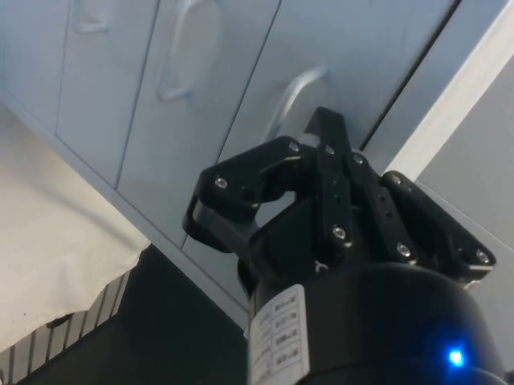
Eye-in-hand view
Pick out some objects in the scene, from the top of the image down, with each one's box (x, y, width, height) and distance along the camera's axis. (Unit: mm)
- grey drawer cabinet: [118, 0, 160, 245], 289 mm
- grey drawer cabinet: [57, 0, 101, 186], 334 mm
- grey drawer cabinet: [183, 0, 268, 306], 233 mm
- grey drawer cabinet: [0, 0, 69, 133], 382 mm
- white cloth: [0, 123, 149, 228], 729 mm
- metal rack: [0, 272, 129, 113], 918 mm

